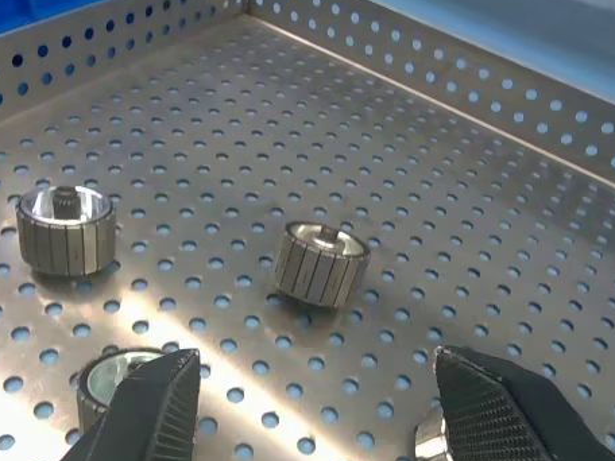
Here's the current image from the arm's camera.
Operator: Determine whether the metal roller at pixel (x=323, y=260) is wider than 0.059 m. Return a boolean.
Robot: false
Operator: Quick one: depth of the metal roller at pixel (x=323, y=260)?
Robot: approximately 21.1 cm
